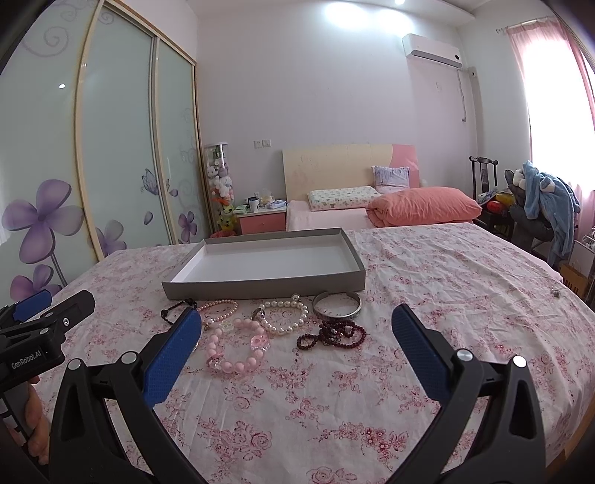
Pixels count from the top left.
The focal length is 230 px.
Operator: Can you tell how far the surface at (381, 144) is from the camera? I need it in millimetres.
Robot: approximately 2191 millimetres
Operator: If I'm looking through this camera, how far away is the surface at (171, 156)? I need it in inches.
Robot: approximately 64.3 inches
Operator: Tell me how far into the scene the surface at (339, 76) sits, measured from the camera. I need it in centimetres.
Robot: approximately 197.4 centimetres
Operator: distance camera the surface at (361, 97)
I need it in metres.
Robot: approximately 2.061 metres
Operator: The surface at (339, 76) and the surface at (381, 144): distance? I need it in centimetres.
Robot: approximately 88.3 centimetres
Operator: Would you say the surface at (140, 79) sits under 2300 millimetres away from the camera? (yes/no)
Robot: yes
